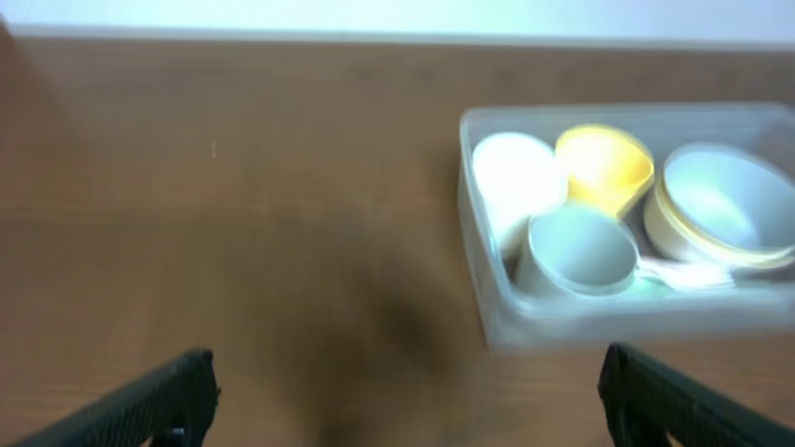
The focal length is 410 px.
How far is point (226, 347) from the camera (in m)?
0.31
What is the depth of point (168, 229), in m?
0.38
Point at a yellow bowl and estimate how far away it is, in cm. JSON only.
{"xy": [609, 162], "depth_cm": 34.9}
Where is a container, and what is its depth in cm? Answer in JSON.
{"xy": [652, 312], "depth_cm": 25.8}
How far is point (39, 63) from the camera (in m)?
0.54
